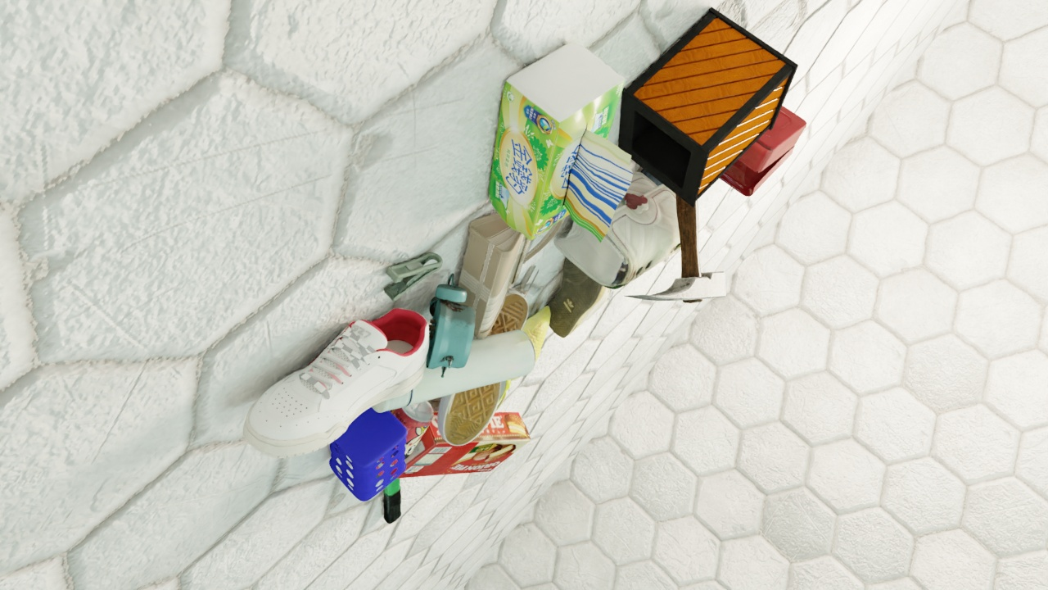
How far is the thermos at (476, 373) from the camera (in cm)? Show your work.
Edges: (372, 407), (534, 366)
Real span across the line of sight ≈ 21.9 cm
Span in the image = √((534 - 372)² + (407 - 366)²) = 167 px
Focal length ≈ 750 px
Depth = focal length · real span / span in the image = 750 · 21.9 / 167 = 98.4 cm
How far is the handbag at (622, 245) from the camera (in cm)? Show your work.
Edges: (573, 264), (673, 192)
Real span across the line of sight ≈ 18.7 cm
Span in the image = √((673 - 573)² + (264 - 192)²) = 123 px
Depth = focal length · real span / span in the image = 750 · 18.7 / 123 = 114.0 cm
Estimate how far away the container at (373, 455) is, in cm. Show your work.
Edges: (403, 424), (343, 485)
Real span across the line of sight ≈ 11.5 cm
Span in the image = √((403 - 343)² + (485 - 424)²) = 86 px
Depth = focal length · real span / span in the image = 750 · 11.5 / 86 = 100.3 cm
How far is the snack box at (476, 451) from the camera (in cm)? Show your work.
Edges: (406, 452), (524, 444)
Real span across the line of sight ≈ 19.6 cm
Span in the image = √((524 - 406)² + (452 - 444)²) = 118 px
Depth = focal length · real span / span in the image = 750 · 19.6 / 118 = 124.6 cm
